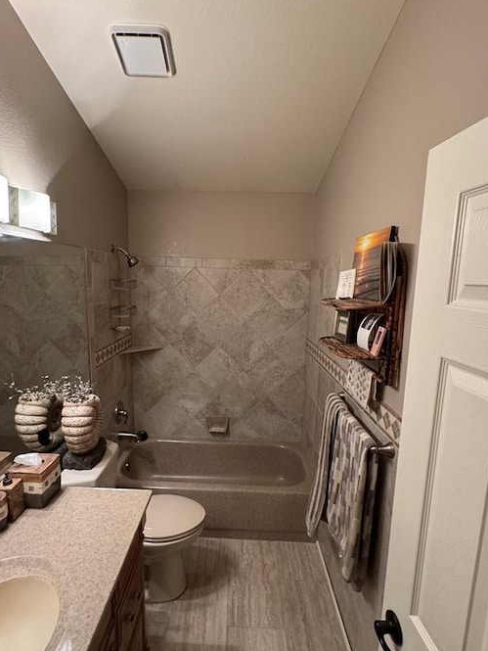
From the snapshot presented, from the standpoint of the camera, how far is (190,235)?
2874mm

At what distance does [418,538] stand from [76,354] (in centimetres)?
181

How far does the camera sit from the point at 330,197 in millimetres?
2398

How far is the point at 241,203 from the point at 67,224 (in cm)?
143

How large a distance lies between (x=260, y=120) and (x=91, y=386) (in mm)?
1807

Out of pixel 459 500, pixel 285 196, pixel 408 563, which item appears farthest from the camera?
pixel 285 196

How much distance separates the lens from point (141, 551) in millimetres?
1340

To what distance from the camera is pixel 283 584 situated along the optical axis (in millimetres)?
2036

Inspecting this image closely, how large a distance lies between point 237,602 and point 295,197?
2.76 m

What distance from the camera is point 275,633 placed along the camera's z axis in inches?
68.7

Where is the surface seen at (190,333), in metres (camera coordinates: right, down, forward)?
(-0.46, 0.07, 2.94)

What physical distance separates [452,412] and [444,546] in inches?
10.2

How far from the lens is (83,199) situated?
2038 millimetres

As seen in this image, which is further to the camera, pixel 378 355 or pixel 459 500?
pixel 378 355

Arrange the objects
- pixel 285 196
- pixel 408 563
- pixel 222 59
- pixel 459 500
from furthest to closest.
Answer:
pixel 285 196 → pixel 222 59 → pixel 408 563 → pixel 459 500

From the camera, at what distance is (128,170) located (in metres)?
2.55

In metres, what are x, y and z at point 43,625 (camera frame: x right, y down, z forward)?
(-0.55, 0.81, 0.91)

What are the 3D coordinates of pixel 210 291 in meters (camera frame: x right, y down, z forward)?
(-0.28, -0.28, 2.91)

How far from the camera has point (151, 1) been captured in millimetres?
1305

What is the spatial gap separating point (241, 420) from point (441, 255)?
2515 millimetres

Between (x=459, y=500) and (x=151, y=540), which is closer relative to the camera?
(x=459, y=500)

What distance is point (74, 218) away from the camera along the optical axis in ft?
6.35

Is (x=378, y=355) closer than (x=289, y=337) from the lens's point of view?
Yes
